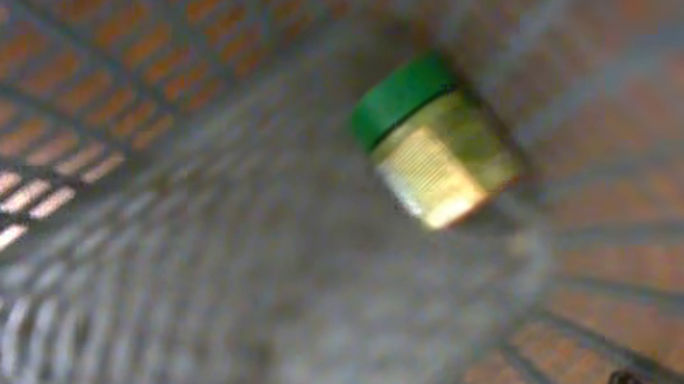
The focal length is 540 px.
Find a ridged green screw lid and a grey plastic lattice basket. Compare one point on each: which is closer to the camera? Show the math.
Ridged green screw lid: at (421, 77), depth ≈ 28.2 cm
Grey plastic lattice basket: at (122, 71), depth ≈ 25.4 cm
Comparison: 25.4 < 28.2
Answer: grey plastic lattice basket
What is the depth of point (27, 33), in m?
0.20
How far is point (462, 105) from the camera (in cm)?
28.9
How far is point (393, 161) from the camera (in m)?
0.29
